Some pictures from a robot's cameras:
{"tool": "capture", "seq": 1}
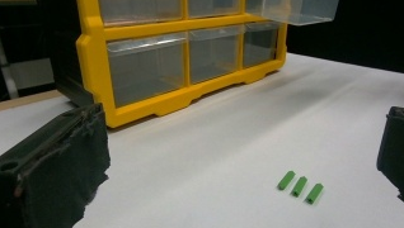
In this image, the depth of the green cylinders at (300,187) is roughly 24.0 centimetres.
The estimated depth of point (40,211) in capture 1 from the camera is 6.4 centimetres.
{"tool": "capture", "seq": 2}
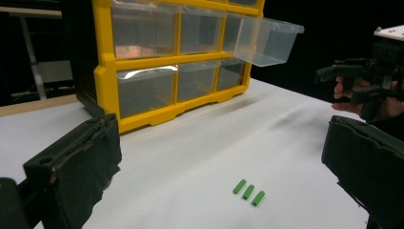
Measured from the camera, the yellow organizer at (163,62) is 34.8 centimetres away.
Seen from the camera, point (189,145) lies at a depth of 33.6 centimetres.
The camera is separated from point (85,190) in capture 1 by 8.2 centimetres.
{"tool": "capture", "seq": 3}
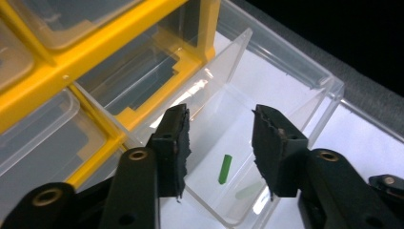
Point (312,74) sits 14.5 centimetres from the camera.
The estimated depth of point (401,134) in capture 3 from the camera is 104.6 centimetres.
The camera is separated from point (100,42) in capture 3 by 10.7 centimetres.
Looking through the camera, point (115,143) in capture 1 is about 31.4 centimetres away.
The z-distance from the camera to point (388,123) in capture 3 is 107.3 centimetres.
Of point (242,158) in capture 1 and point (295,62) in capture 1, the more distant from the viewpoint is point (295,62) in capture 1.
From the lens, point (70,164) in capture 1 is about 7.5 centimetres away.
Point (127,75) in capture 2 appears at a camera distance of 30.5 centimetres.
